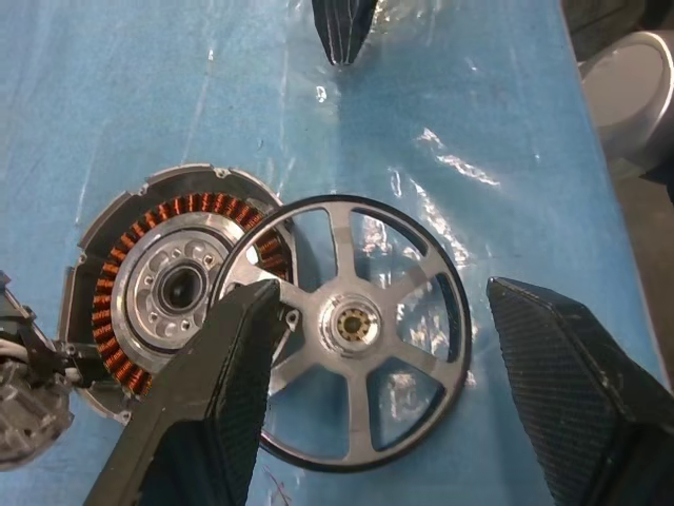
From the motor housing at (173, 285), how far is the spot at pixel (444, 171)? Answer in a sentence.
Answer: From the motor housing at (173, 285) to the spot at pixel (444, 171) it is 11.7 centimetres.
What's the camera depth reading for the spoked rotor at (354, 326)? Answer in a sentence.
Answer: The camera's distance to the spoked rotor at (354, 326) comes out to 12.9 centimetres.
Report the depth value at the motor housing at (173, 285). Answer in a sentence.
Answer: The range from the camera to the motor housing at (173, 285) is 15.5 centimetres.
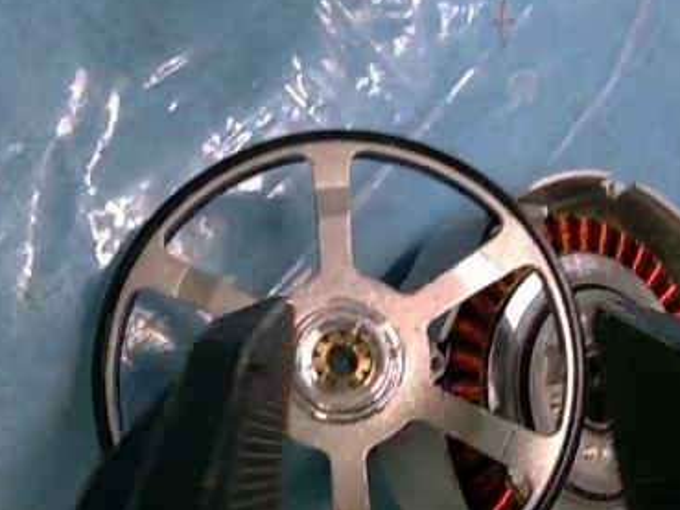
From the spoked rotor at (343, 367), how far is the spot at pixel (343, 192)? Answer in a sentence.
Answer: From the spoked rotor at (343, 367) to the spot at pixel (343, 192) it is 3.0 centimetres.
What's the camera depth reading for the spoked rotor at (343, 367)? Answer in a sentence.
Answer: The camera's distance to the spoked rotor at (343, 367) comes out to 12.1 centimetres.
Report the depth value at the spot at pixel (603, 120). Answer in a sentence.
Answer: The range from the camera to the spot at pixel (603, 120) is 21.2 centimetres.
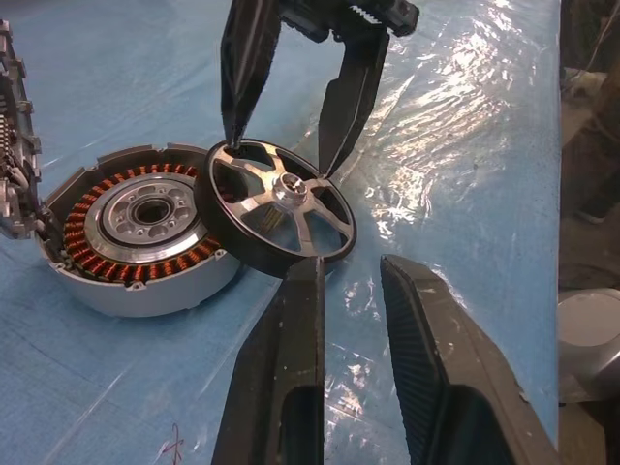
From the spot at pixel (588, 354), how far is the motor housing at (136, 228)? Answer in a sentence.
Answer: From the spot at pixel (588, 354) to the motor housing at (136, 228) it is 35.2 centimetres.
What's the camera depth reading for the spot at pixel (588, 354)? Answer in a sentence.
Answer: The camera's distance to the spot at pixel (588, 354) comes out to 30.7 centimetres.
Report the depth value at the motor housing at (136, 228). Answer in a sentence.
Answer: The range from the camera to the motor housing at (136, 228) is 16.6 centimetres.
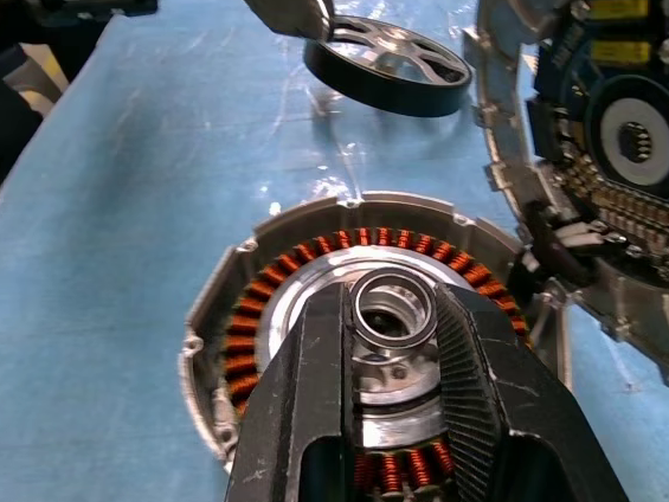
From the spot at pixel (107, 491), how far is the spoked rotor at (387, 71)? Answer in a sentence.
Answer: From the spot at pixel (107, 491) to the spoked rotor at (387, 71) it is 19.2 centimetres.
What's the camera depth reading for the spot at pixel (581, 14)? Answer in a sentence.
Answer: The camera's distance to the spot at pixel (581, 14) comes out to 7.8 centimetres.
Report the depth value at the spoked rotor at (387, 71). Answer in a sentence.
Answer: The range from the camera to the spoked rotor at (387, 71) is 21.5 centimetres.
